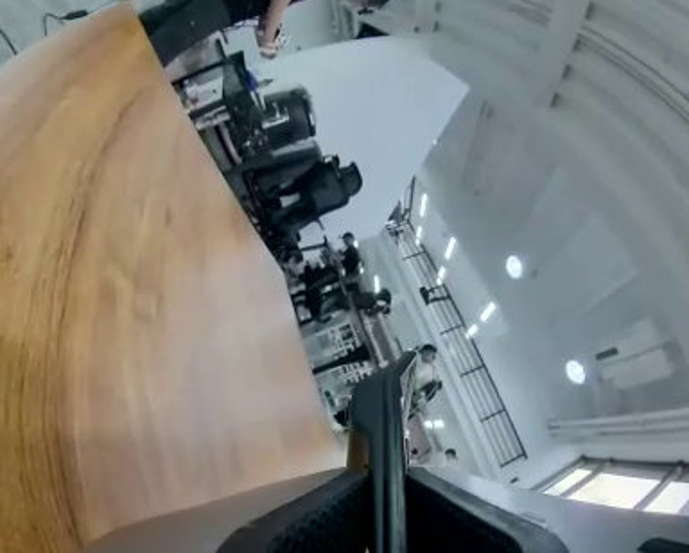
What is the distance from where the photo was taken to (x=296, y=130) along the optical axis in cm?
305.9

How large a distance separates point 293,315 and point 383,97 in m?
3.409

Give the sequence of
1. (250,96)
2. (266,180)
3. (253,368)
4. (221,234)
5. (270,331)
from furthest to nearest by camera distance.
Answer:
(266,180)
(250,96)
(270,331)
(221,234)
(253,368)

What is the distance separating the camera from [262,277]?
787mm

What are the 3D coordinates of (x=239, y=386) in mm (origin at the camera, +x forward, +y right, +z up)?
(375, -161, -158)

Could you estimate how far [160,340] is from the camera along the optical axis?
0.250 m

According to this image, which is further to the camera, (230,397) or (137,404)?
(230,397)

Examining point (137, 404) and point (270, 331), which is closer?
point (137, 404)

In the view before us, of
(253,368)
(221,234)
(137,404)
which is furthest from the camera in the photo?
(221,234)

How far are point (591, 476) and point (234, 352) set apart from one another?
20.650ft

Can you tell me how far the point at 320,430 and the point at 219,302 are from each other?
0.497 meters

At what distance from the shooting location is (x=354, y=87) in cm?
304.8

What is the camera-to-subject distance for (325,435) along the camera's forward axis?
28.87 inches

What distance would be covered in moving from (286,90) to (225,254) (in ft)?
10.064

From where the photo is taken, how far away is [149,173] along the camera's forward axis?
341mm

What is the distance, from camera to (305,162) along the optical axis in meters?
3.512

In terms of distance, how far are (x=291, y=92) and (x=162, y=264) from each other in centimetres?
324.0

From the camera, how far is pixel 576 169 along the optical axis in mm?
1438

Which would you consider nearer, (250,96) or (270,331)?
(270,331)

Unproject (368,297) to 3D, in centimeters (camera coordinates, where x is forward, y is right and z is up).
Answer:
(277.4, 24.6, -20.7)

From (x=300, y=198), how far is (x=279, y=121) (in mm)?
603

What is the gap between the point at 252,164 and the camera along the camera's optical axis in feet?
5.651

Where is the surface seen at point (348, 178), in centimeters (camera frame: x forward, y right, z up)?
(212.0, 2.6, 75.8)
